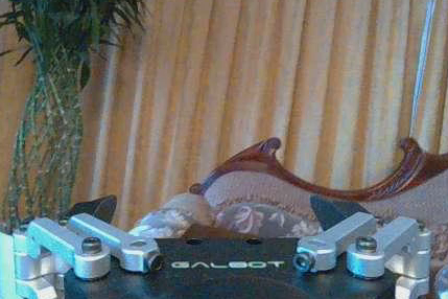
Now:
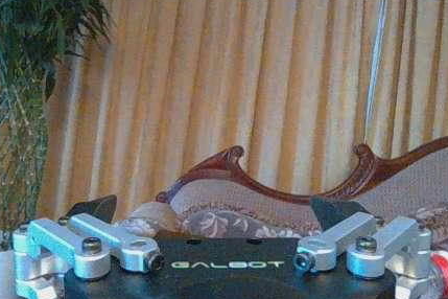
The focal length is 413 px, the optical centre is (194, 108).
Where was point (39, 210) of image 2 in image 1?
[74, 199]
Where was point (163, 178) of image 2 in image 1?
[197, 169]
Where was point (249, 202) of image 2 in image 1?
[285, 196]
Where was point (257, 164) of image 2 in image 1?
[294, 157]
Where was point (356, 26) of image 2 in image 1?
[403, 13]
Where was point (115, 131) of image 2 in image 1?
[149, 121]
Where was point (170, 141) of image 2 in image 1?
[205, 132]
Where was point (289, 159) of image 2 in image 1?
[328, 152]
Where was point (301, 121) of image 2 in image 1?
[341, 113]
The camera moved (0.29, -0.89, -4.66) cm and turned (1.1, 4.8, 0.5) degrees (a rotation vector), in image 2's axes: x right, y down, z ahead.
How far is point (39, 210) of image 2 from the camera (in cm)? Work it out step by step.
Same point in image 1: (74, 199)
Lens distortion: small
Corrected for the turn = (74, 199) rotated by (-1.1, -4.8, -0.5) degrees = (36, 211)
Disparity in x = 36 − 39 = -3 px, too small to triangulate
Depth ≈ 251.1 cm
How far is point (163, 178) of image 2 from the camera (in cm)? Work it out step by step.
Same point in image 1: (197, 169)
Lens distortion: small
Corrected for the turn = (197, 169) rotated by (-1.1, -4.8, -0.5) degrees = (163, 177)
Disparity in y = 177 − 178 = -1 px, too small to triangulate
Depth ≈ 247.5 cm
